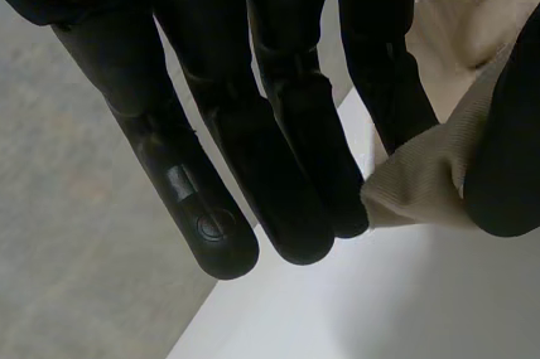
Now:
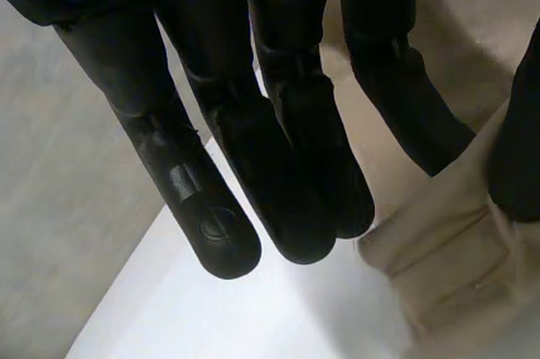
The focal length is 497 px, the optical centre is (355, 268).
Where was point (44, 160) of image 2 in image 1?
[98, 242]
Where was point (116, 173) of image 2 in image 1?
[168, 253]
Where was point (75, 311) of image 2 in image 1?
out of view
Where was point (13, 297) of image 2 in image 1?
out of view
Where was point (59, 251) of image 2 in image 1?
[107, 334]
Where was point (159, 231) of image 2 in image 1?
[208, 314]
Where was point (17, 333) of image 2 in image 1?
out of view
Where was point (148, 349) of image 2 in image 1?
out of view
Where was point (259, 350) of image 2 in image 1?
out of view
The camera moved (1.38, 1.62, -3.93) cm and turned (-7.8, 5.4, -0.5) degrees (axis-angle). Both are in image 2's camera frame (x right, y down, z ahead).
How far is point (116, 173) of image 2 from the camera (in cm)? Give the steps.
In image 1: (168, 253)
Lens distortion: small
With the camera's turn undone = (168, 253) rotated by (7.8, -5.4, 0.5) degrees = (110, 180)
Shift in y = 180 - 173 = 7 px, too small to triangulate
Estimated depth ≈ 50.9 cm
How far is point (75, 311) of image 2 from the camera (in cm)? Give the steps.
In image 1: out of view, so can't triangulate
Estimated depth ≈ 54.1 cm
